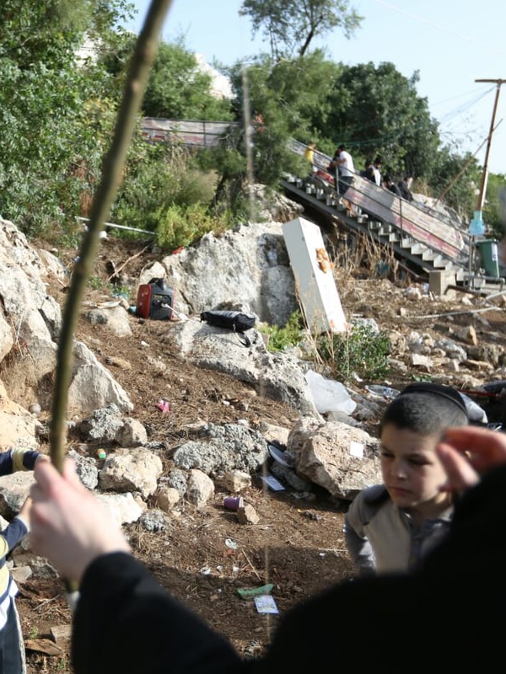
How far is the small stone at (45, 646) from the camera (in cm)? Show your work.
Edge pixels: (24, 643), (66, 650)
True size: about 22.1 cm
Size in pixels = sqrt((66 - 24)^2 + (650 - 643)^2) = 43 px
Focal length: about 820 px
Depth = focal length * true size / size in pixels = 820 * 22.1 / 43 = 421.4 cm
